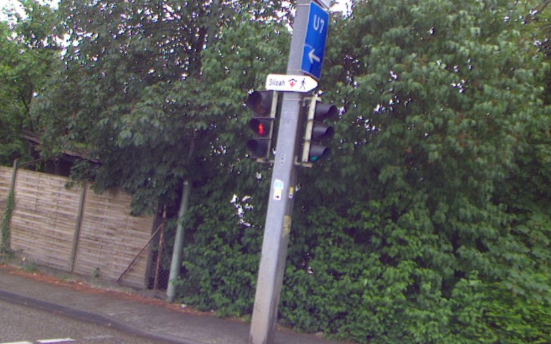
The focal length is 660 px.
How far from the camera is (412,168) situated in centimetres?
983

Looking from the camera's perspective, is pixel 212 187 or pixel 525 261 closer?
pixel 525 261

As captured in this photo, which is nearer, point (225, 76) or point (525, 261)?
point (525, 261)

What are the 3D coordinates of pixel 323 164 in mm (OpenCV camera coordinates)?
(656, -101, 9260)

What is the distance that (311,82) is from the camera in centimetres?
874

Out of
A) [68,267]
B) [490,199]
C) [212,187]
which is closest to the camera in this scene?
[490,199]

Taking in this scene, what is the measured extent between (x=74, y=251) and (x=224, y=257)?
11.8 ft

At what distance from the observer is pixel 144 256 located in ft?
38.9

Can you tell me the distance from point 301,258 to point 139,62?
475cm

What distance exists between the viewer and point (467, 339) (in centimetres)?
949

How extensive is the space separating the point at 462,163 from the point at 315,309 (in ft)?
10.1

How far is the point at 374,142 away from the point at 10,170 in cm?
759

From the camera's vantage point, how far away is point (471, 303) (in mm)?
9327

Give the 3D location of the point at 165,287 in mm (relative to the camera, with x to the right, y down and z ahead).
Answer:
(-2135, 2159, 12529)

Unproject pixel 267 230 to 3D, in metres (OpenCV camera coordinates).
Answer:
(-0.13, 0.91, 10.47)

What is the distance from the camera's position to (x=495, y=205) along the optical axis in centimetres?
1059

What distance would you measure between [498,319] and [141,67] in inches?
264

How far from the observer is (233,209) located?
1061 cm

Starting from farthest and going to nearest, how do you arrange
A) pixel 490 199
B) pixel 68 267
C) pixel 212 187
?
pixel 68 267, pixel 212 187, pixel 490 199

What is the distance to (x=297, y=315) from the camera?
1003cm

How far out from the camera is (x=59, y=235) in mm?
12849

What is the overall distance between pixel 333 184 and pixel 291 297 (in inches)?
72.4

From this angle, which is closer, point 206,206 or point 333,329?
point 333,329
